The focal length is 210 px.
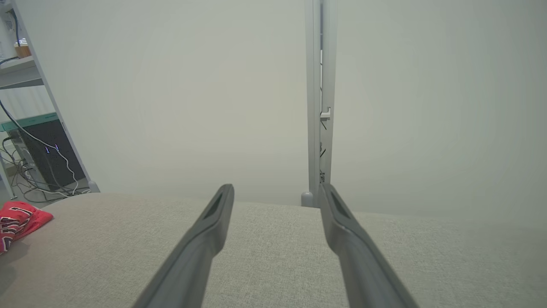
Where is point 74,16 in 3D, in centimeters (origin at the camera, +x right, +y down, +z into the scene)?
(-63.4, -49.4, 63.1)

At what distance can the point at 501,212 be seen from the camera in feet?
1.820

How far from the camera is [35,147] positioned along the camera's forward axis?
4.339 ft

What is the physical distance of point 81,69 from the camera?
0.708 meters

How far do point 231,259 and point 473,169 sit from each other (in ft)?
2.105

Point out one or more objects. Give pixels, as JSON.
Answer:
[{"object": "garment", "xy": [19, 220]}]

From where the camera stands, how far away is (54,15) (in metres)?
0.644

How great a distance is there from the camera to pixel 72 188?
144.5cm

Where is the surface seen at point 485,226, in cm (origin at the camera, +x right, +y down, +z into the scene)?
(33.1, 8.6, 31.6)

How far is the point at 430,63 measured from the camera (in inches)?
18.44

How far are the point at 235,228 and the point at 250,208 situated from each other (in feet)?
0.245

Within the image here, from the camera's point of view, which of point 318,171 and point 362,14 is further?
point 318,171

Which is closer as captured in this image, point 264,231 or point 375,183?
point 264,231

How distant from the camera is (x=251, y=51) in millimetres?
556

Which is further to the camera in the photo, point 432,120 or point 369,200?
point 369,200

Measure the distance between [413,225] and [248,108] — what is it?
1.625 ft

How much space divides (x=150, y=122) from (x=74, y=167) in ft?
4.388

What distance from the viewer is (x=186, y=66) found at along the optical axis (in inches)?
24.34
